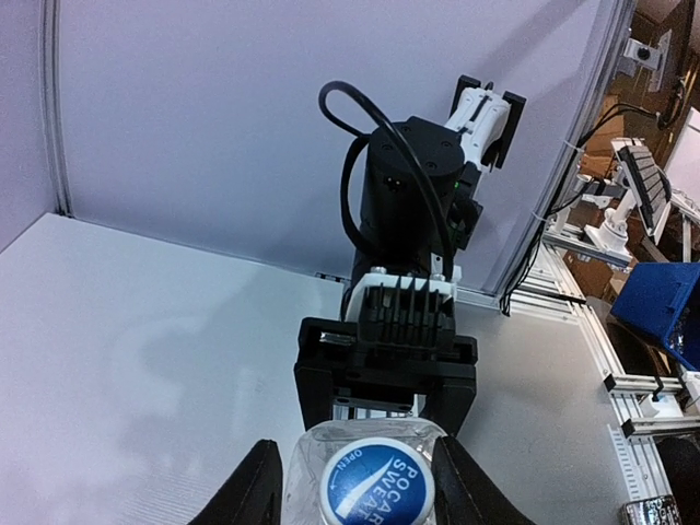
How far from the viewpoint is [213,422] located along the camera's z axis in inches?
16.86

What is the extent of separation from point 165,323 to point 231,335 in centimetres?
10.7

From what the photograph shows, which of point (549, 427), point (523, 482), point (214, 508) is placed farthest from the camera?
point (549, 427)

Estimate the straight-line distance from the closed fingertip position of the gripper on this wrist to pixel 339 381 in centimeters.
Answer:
9.8

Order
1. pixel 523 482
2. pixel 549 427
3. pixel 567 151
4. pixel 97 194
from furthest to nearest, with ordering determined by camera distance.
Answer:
pixel 97 194
pixel 567 151
pixel 549 427
pixel 523 482

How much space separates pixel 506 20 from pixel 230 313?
0.642 m

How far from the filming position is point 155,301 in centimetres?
56.1

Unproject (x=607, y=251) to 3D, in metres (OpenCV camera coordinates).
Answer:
(0.859, -0.017, 1.006)

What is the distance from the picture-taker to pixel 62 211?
26.64 inches

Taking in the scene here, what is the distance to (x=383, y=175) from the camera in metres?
0.201

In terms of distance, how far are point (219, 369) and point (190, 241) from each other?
1.073 ft

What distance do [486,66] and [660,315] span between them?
1026mm

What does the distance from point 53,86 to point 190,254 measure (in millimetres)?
450

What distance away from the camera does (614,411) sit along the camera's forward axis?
54.4 cm

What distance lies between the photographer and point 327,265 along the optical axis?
2.427 ft

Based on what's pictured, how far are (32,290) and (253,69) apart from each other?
53.2cm

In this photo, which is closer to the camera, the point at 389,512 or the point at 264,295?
the point at 389,512

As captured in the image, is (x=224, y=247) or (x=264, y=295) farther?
(x=224, y=247)

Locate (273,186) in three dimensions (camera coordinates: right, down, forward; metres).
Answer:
(-0.121, -0.124, 0.650)

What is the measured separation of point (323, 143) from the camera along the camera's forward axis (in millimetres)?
602

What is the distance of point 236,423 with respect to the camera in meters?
0.436

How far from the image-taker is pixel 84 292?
1.734 feet

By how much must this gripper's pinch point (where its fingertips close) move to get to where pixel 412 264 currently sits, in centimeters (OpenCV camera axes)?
(4.3, -4.7, 13.3)

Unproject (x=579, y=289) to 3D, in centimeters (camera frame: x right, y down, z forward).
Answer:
(63.5, 8.8, 86.5)

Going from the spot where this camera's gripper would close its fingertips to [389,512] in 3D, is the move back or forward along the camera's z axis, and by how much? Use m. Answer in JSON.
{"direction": "back", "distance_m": 0.021}

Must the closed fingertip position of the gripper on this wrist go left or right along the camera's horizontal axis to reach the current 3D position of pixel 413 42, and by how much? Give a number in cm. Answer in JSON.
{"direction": "right", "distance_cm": 10.9}

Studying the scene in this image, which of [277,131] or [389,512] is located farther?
[277,131]
